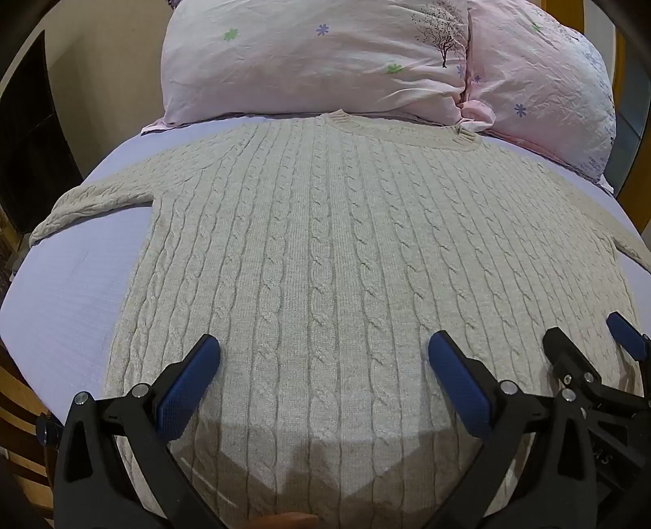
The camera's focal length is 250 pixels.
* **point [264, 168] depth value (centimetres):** 21
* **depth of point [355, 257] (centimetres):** 15
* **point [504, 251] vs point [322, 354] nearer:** point [322, 354]
